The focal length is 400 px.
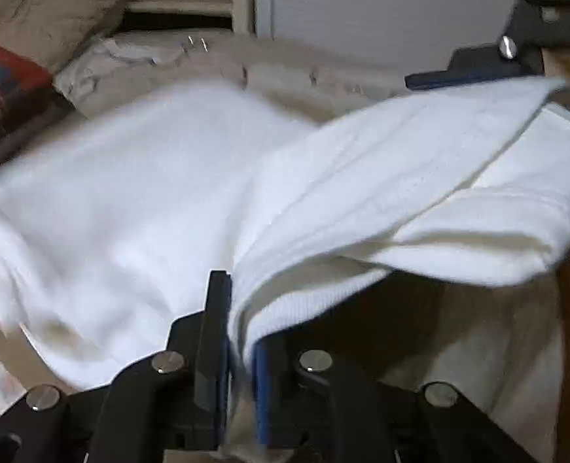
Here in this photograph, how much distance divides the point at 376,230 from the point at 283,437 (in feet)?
0.250

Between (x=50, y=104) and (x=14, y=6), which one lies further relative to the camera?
(x=14, y=6)

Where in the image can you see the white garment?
(176,191)

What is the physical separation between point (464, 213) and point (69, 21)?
1.023m

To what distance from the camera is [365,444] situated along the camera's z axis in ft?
0.203

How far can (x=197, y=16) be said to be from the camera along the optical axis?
0.930 meters

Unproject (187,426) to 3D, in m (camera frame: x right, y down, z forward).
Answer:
(-0.018, 0.038, 0.070)

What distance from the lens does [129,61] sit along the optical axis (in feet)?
2.687

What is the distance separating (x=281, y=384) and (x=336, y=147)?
0.118 metres

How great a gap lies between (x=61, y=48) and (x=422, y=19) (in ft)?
2.730

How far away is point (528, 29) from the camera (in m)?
0.148

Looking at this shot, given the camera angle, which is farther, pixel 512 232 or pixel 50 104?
pixel 50 104

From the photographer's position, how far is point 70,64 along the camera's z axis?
79.4 centimetres

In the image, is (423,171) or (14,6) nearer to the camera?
(423,171)

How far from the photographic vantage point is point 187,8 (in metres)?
0.881

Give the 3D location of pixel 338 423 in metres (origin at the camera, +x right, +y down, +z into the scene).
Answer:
(0.010, 0.035, 0.067)

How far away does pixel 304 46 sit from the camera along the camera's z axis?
0.854m

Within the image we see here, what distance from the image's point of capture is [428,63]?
79.0cm
